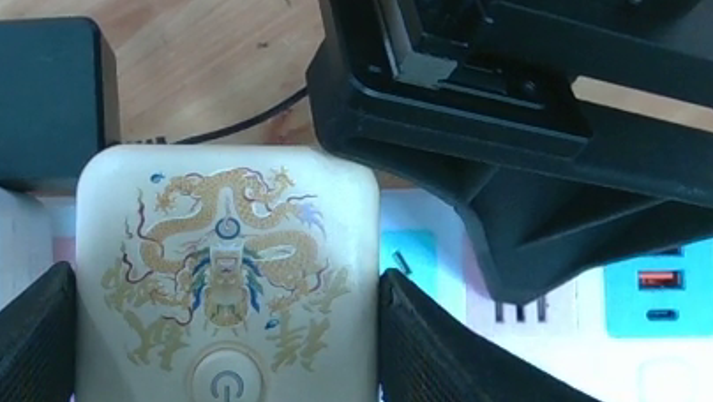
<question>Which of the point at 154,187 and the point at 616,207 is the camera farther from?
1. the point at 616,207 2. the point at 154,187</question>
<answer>1. the point at 616,207</answer>
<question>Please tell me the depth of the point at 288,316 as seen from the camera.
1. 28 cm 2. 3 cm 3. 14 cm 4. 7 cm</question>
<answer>3. 14 cm</answer>
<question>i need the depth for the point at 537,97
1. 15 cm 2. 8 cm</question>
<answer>1. 15 cm</answer>
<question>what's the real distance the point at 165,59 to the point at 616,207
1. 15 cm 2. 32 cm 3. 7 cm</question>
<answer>1. 15 cm</answer>
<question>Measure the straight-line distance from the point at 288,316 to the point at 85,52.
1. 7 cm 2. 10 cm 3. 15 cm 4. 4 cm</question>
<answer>2. 10 cm</answer>
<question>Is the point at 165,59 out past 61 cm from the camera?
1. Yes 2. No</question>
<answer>2. No</answer>
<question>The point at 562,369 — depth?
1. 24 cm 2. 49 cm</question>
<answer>1. 24 cm</answer>
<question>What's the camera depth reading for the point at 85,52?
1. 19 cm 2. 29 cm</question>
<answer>1. 19 cm</answer>
